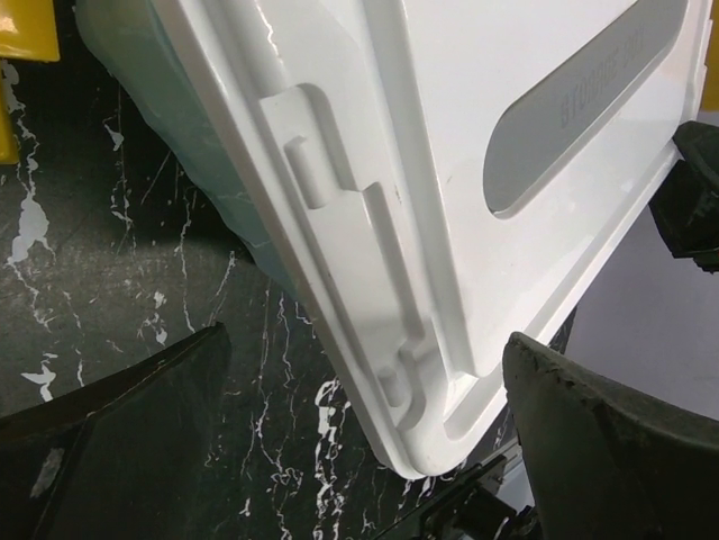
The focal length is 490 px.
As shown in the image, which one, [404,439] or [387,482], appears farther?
[387,482]

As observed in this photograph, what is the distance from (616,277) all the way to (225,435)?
64.4cm

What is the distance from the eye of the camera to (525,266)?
0.576 feet

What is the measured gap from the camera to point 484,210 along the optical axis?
14.8cm

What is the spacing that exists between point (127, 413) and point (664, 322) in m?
0.784

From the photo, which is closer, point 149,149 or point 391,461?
point 391,461

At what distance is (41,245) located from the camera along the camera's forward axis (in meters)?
0.210

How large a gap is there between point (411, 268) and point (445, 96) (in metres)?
0.045

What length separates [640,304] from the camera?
0.715 meters

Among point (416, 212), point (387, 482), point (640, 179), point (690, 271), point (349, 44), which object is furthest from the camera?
point (690, 271)

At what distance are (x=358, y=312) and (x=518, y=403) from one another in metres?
0.050

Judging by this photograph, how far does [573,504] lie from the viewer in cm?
9.4

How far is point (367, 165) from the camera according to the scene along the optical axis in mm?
108

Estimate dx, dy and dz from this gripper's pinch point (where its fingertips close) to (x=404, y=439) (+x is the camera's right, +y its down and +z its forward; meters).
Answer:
(0.014, 0.035, 0.006)

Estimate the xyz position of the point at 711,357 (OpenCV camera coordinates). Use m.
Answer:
(0.494, 0.122, 0.662)

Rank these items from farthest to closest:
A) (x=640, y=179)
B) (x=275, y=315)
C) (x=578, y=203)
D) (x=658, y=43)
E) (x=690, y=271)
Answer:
(x=690, y=271) > (x=275, y=315) > (x=640, y=179) > (x=658, y=43) > (x=578, y=203)

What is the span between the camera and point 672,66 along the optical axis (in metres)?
0.245

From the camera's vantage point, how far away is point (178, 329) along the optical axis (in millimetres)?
269

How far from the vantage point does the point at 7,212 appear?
198 millimetres

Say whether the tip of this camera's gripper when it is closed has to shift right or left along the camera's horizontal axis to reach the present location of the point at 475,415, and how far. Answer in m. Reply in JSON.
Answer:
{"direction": "right", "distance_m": 0.043}

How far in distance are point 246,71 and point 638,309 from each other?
0.777 m

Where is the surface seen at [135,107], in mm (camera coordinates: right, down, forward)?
(-100, -73, 220)

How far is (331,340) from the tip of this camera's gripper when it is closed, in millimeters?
24

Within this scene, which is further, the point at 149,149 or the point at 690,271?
the point at 690,271

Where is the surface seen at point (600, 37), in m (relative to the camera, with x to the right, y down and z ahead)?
(0.091, -0.088, 0.181)

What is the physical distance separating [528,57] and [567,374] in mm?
100

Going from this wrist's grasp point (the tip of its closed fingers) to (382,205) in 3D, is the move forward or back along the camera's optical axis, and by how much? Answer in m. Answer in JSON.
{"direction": "back", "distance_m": 0.033}
